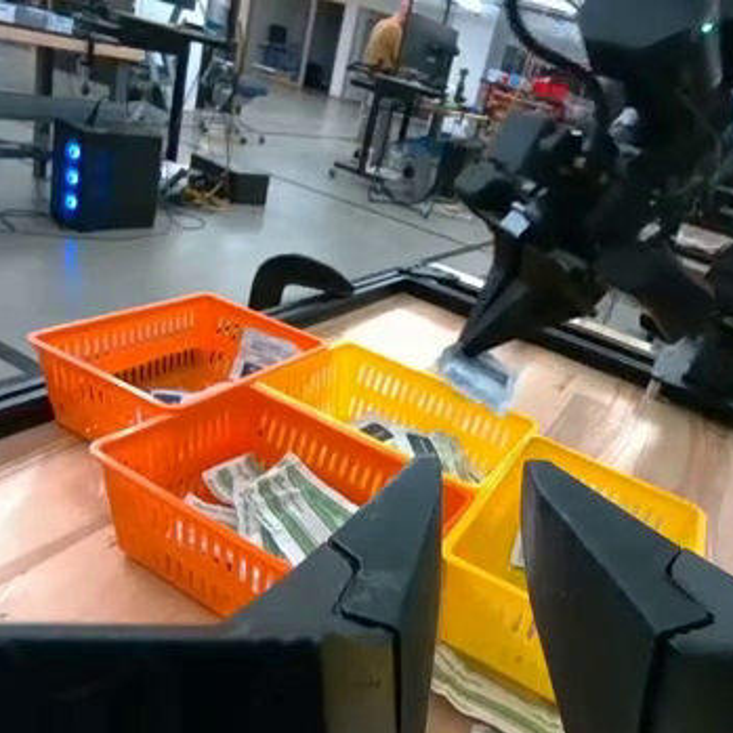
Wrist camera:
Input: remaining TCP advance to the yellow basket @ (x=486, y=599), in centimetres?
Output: 15.1 centimetres
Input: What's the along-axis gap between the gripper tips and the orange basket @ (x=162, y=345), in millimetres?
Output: 364 millimetres
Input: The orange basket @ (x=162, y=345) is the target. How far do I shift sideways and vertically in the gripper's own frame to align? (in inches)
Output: 7.7 inches to the left; 3.3 inches down
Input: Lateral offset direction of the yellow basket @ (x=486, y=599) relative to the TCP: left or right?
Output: Right
